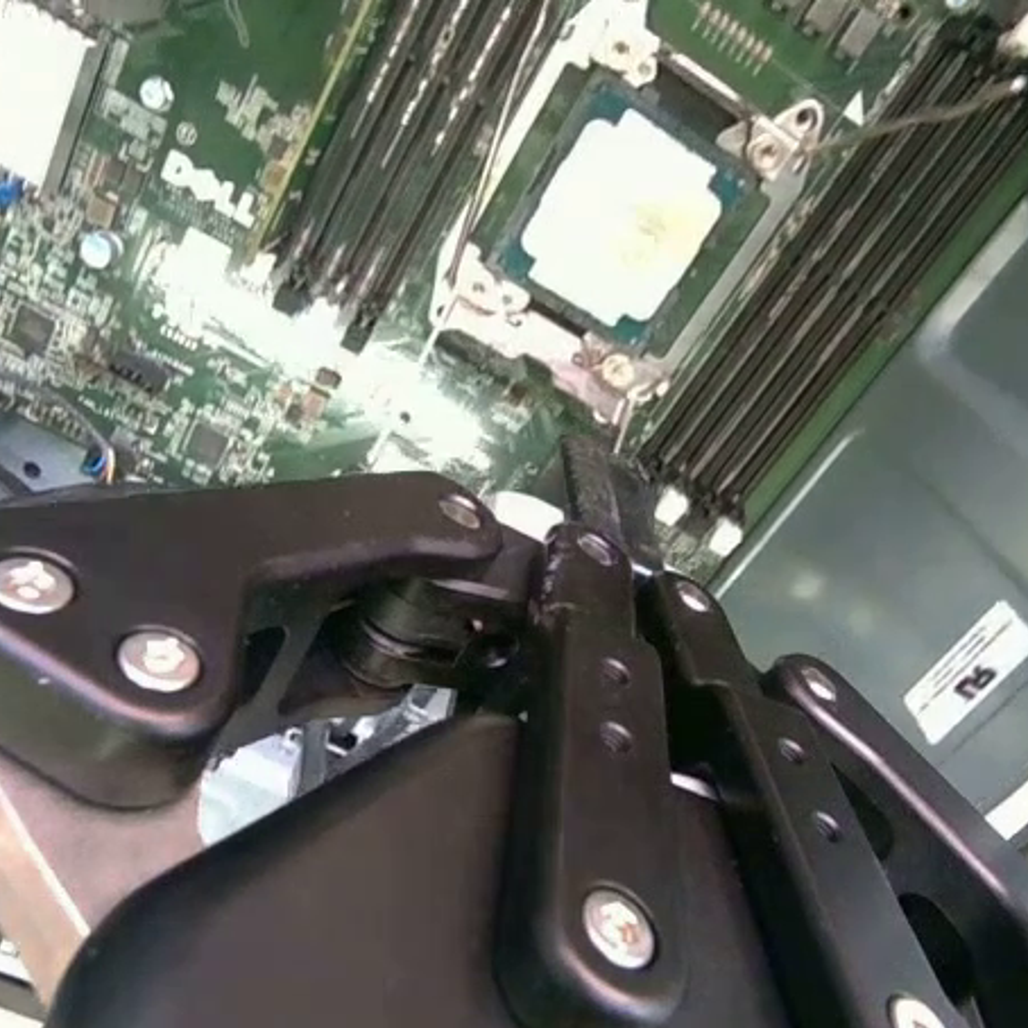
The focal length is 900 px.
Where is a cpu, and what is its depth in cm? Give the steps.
Location: (628, 209)
Endpoints: (568, 300), (674, 140)
Span in the image = sqrt((674 - 568)**2 + (300 - 140)**2) = 192 px
Real span ~ 5.0 cm
Depth = focal length * real span / span in the image = 900 * 5.0 / 192 = 23.4 cm
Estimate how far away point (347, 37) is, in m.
0.228
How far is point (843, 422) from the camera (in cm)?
27.8
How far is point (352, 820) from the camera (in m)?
0.069
